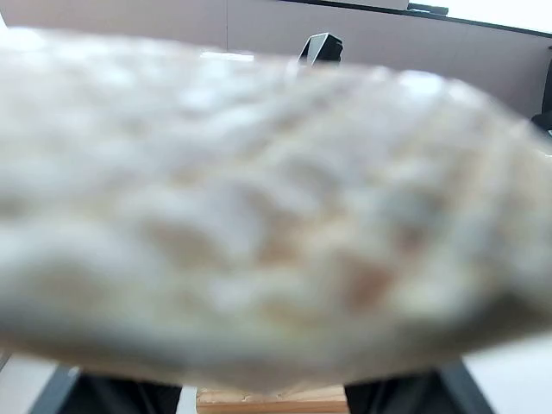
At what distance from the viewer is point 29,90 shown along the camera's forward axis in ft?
0.252

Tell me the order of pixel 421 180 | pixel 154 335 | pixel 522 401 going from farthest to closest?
pixel 522 401
pixel 421 180
pixel 154 335

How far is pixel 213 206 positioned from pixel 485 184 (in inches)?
2.95

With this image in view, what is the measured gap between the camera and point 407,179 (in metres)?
0.073

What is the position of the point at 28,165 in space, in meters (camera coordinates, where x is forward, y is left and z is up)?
(0.063, 0.058, 0.014)

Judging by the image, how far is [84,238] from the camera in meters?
0.055

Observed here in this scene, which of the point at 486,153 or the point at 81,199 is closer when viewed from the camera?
the point at 81,199

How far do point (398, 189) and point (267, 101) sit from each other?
50 mm

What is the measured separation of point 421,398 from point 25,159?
0.366 ft

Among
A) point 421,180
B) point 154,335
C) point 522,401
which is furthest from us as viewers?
point 522,401

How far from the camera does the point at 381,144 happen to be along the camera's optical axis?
80 mm

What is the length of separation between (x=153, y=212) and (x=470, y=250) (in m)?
0.075

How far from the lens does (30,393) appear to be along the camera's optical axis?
0.695ft

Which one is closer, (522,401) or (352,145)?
(352,145)

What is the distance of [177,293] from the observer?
0.052 m

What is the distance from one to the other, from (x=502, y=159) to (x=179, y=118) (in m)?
0.098

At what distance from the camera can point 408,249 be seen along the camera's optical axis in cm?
6.2

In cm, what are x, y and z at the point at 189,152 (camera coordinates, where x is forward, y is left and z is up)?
(7.1, 2.1, 1.9)

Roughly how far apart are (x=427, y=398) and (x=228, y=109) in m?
0.094

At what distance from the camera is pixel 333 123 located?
84mm

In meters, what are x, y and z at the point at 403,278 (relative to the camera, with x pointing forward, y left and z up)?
(0.058, -0.030, -0.012)

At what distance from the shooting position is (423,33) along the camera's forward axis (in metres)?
1.174

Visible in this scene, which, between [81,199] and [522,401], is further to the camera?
[522,401]
